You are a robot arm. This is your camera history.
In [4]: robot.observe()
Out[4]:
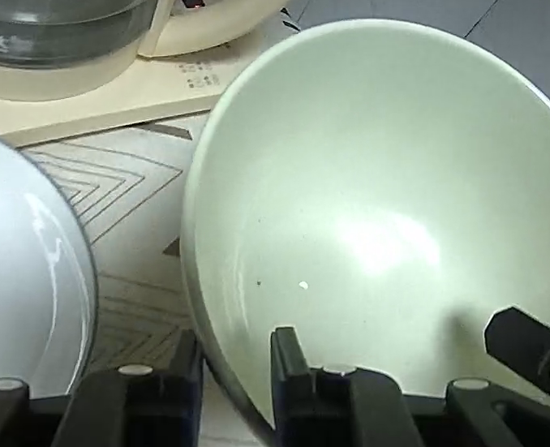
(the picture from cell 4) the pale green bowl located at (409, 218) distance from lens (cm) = 22.0
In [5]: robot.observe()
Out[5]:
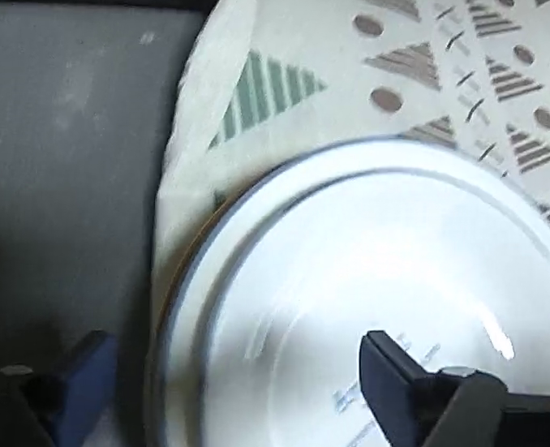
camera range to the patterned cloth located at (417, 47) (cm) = 32.2
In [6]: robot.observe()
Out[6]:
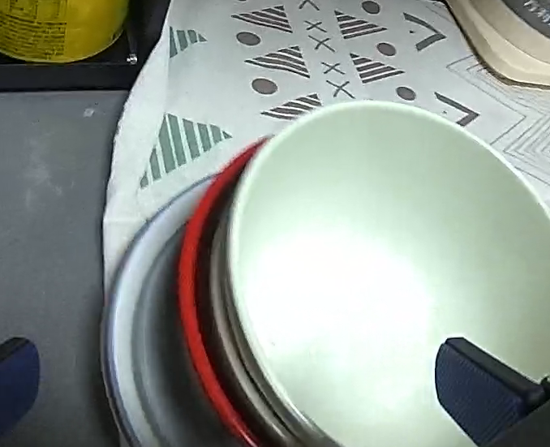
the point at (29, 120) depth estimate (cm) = 33.1
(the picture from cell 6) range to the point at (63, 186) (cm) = 31.9
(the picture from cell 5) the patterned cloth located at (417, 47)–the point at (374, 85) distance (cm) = 4.5
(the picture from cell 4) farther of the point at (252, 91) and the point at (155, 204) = point at (155, 204)
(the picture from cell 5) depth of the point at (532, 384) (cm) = 25.7
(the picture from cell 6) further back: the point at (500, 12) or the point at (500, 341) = point at (500, 12)
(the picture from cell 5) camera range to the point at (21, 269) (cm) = 21.6
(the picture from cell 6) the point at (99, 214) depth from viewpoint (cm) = 31.8
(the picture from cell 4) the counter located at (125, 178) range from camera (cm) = 32.1
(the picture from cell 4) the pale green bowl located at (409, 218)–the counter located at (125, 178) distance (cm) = 16.7
